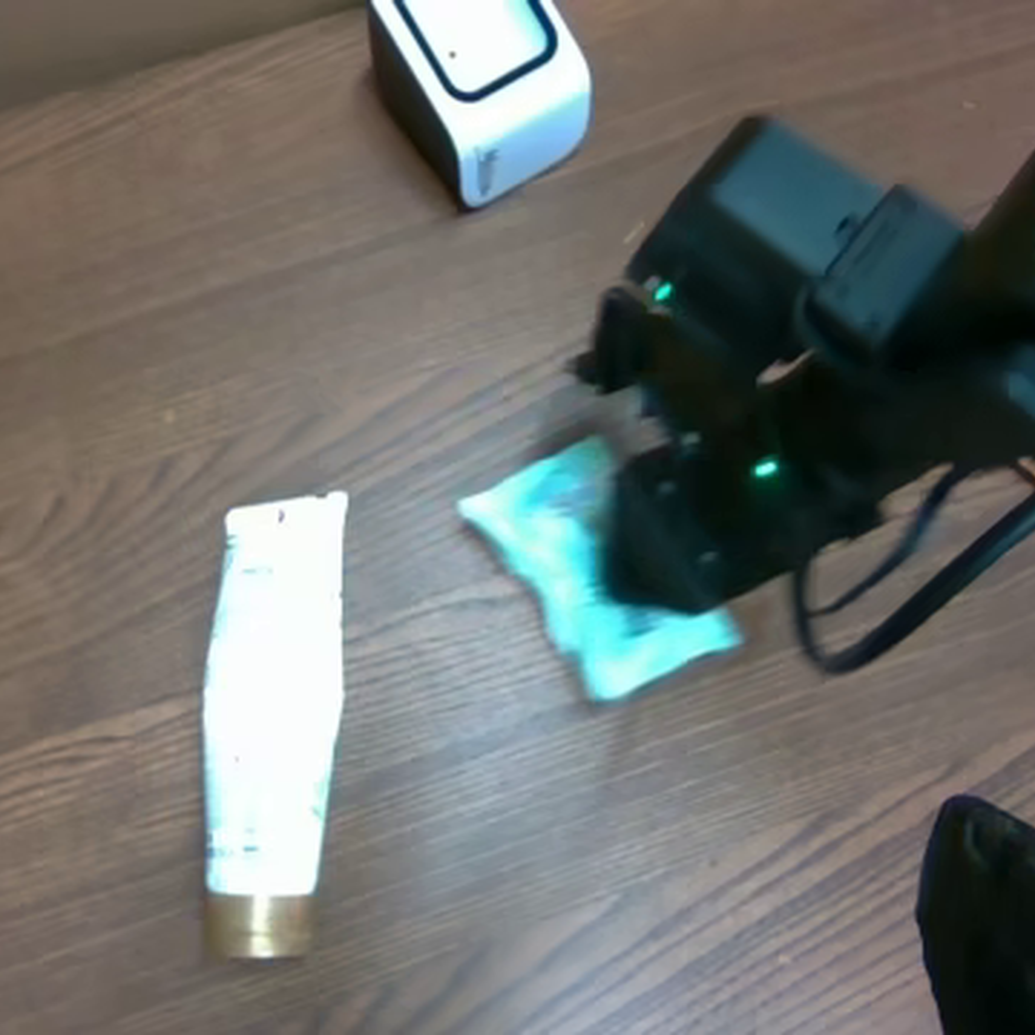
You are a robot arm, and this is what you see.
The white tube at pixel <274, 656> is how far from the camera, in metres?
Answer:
0.446 m.
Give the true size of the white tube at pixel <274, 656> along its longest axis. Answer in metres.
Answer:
0.213 m.
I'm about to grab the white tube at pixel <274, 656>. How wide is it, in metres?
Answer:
0.062 m.
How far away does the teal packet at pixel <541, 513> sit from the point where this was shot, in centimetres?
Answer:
49.7 cm.
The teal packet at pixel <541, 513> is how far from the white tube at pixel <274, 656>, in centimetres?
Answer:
15.9 cm.
